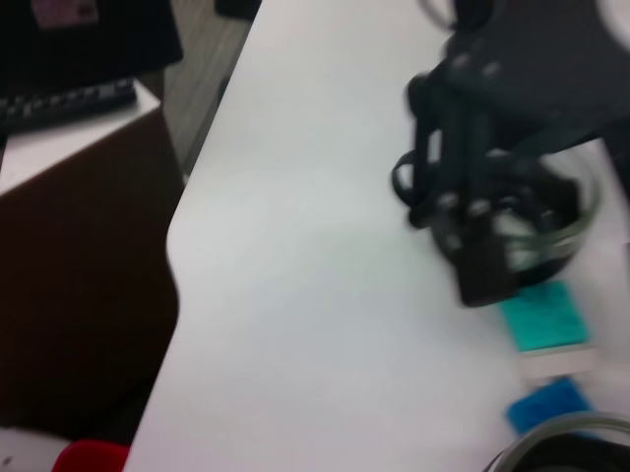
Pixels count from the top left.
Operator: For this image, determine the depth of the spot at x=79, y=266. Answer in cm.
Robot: 66.1
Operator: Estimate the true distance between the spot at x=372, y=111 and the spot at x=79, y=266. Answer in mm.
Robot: 433
